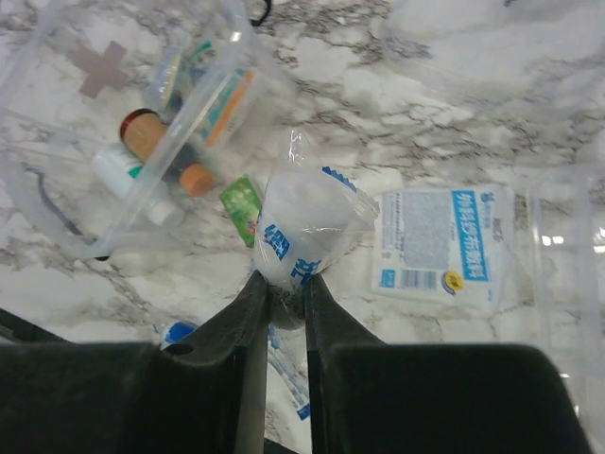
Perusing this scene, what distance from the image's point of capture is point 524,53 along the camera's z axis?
0.298 meters

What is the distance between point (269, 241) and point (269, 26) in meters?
0.314

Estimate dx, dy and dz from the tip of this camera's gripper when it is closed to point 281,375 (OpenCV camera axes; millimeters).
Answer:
(-16, 114, 189)

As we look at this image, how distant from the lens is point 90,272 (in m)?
0.420

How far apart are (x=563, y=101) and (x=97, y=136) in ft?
1.516

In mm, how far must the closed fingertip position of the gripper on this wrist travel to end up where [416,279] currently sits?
181

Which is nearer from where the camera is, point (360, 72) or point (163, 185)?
point (360, 72)

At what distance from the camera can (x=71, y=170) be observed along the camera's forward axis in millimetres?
433

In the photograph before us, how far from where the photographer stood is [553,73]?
291 millimetres

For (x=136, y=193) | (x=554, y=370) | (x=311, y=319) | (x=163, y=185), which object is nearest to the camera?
(x=554, y=370)

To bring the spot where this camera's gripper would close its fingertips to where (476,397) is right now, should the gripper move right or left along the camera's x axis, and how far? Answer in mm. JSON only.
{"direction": "right", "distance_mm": 20}

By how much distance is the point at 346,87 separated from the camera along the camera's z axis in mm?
340

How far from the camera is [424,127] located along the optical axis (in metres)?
0.319

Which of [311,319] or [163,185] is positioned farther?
[163,185]

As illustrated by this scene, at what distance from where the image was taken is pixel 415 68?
322mm

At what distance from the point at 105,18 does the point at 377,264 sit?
0.416 metres

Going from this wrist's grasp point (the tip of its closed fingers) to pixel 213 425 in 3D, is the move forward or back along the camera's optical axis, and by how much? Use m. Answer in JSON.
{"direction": "back", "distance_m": 0.091}

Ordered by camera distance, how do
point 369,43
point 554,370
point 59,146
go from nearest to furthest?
point 554,370 → point 369,43 → point 59,146

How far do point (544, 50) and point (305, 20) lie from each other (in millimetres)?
209

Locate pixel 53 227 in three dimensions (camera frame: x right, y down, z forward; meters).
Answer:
(-0.192, -0.001, 0.281)

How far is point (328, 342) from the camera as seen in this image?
77 mm

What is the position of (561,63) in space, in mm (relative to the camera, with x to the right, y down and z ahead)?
(202, -130, 290)

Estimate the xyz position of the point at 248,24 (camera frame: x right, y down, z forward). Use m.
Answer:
(-0.037, -0.134, 0.241)

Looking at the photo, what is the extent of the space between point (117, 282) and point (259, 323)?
1.220 feet

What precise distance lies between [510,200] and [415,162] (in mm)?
81

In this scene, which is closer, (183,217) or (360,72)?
(360,72)

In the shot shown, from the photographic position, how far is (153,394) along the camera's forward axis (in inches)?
1.55
